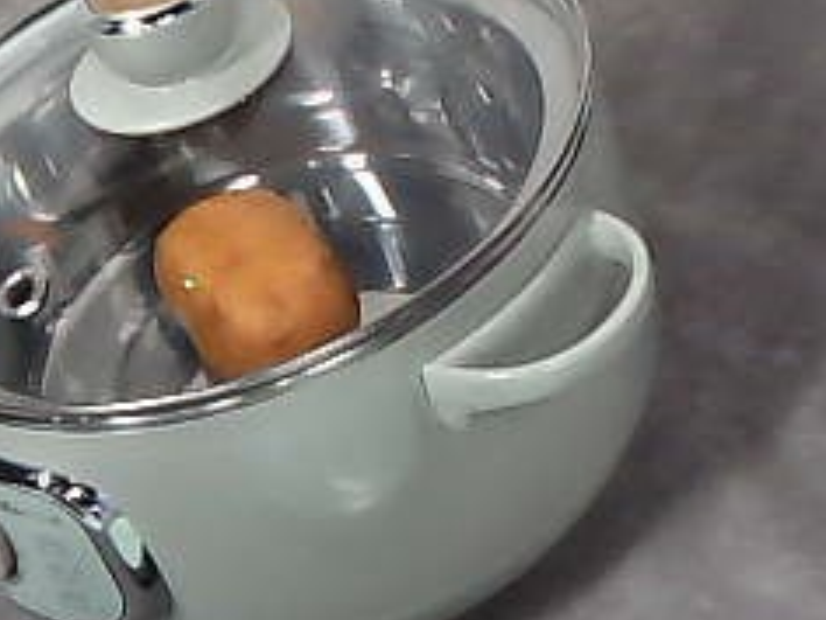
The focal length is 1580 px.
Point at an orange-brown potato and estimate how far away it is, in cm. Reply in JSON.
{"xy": [253, 281], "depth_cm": 50.2}
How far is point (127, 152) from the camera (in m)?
0.58
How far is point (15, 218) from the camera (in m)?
0.56
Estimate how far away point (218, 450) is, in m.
0.42
